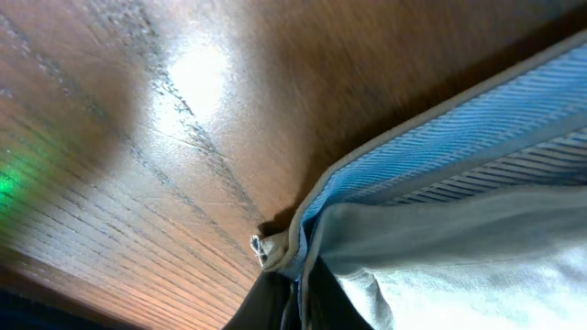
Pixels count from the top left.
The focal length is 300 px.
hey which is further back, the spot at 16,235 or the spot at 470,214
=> spot at 16,235
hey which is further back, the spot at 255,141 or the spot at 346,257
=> spot at 346,257
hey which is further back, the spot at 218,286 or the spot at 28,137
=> spot at 218,286
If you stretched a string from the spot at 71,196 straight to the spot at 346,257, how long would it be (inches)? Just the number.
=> 3.1
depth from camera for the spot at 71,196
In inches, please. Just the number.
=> 3.2
